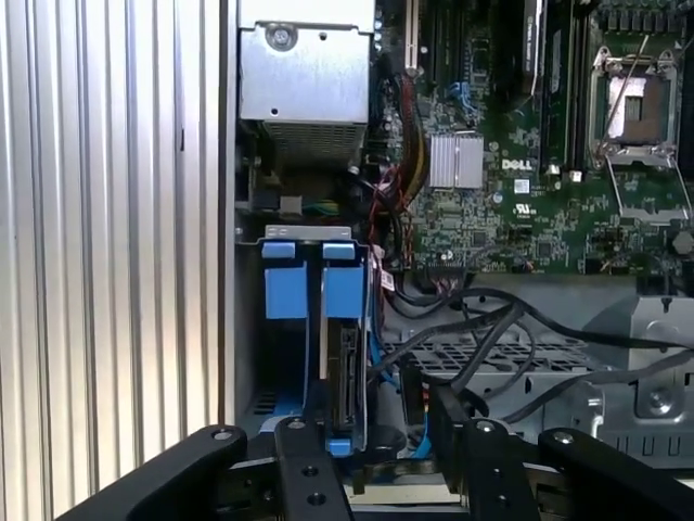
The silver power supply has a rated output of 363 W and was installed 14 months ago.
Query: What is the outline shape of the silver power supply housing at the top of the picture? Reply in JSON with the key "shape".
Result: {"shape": "rectangular"}
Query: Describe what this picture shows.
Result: A robot gripper reaches into an open computer case containing a green Dell circuit board, black cables, a silver metal box and a bracket with blue plastic parts, beside a ridged metal surface.
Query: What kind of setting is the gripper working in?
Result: Inside an open computer case
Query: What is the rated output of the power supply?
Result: 363 W
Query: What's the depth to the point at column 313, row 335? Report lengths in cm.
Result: Somewhere near 24.8 cm.
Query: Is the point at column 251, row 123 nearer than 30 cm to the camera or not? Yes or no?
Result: Yes.
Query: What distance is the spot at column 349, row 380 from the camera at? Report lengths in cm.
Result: Its depth is about 23.1 cm.
